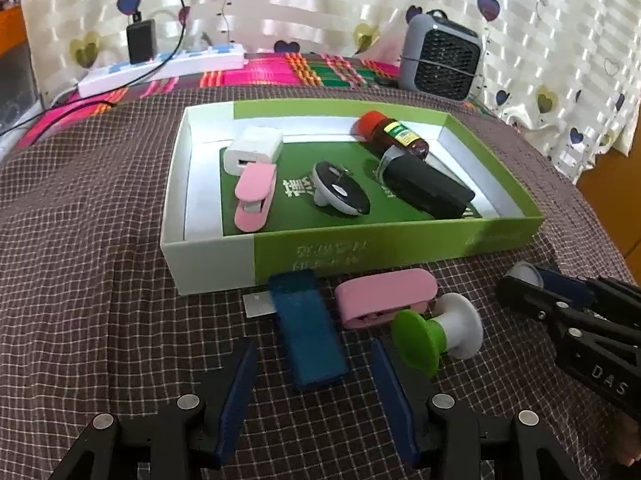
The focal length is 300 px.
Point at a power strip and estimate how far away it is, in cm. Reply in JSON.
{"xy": [168, 68], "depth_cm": 31.2}
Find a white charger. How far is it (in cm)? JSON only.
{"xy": [253, 153], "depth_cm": 17.8}
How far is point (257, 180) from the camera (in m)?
0.15
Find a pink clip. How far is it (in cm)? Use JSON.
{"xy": [386, 295], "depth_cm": 13.0}
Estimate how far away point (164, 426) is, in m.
0.06
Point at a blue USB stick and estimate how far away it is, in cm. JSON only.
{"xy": [309, 330], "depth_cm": 12.2}
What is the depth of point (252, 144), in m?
0.18
